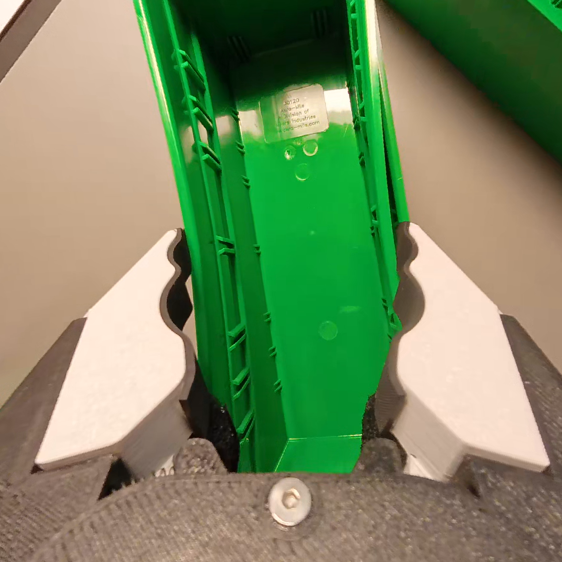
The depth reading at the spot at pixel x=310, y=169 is 21.1 cm.
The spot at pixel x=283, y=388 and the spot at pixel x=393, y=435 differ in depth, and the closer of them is the spot at pixel x=393, y=435.
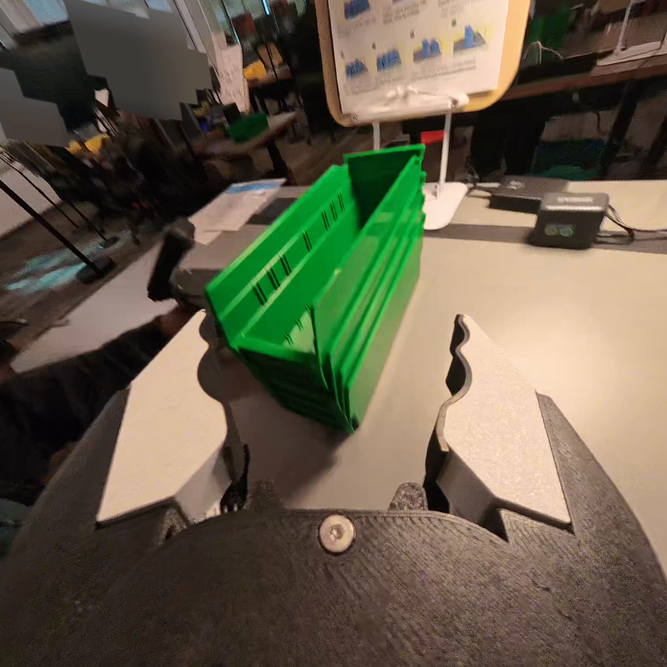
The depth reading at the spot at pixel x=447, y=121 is 51.1 cm.
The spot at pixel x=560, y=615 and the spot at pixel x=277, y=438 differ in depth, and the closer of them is the spot at pixel x=560, y=615.
